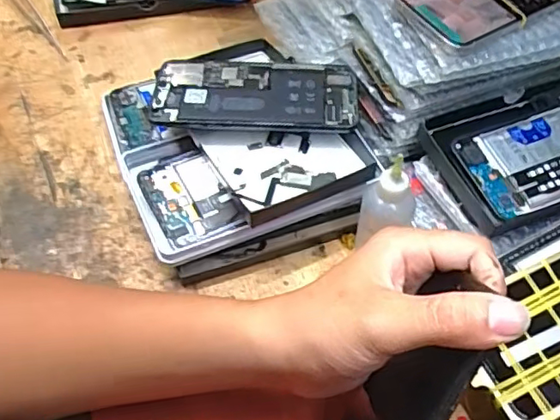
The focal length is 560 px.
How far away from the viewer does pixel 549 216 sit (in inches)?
15.38

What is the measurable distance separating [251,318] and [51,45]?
378mm

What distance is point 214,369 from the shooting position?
11.53 inches

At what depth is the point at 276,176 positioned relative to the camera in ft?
1.312

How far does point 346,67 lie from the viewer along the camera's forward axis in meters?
0.454

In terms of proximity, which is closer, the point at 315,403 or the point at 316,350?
the point at 316,350

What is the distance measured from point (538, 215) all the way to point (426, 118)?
108mm

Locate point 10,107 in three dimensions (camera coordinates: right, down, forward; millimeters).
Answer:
(-225, -86, 485)

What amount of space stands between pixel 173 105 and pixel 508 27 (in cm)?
24.9

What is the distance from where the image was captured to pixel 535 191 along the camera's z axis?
0.385 meters

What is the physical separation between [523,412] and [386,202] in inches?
5.93

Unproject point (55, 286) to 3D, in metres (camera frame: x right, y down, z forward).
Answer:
(-0.127, 0.043, 0.325)

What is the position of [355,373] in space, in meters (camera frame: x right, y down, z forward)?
(0.035, 0.076, 0.258)

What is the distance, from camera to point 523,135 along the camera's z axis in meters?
0.410

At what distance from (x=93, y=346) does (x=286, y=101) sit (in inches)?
8.78

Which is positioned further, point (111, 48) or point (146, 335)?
point (111, 48)

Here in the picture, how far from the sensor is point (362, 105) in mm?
458

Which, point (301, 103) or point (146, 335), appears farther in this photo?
point (301, 103)

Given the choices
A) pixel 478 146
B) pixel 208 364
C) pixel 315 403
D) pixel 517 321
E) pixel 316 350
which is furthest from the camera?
pixel 478 146

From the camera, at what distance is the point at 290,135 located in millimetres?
424

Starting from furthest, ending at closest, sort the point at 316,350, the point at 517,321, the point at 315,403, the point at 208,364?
the point at 315,403 → the point at 208,364 → the point at 316,350 → the point at 517,321

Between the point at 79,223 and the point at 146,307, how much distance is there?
0.491 feet

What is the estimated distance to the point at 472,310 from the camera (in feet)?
0.759
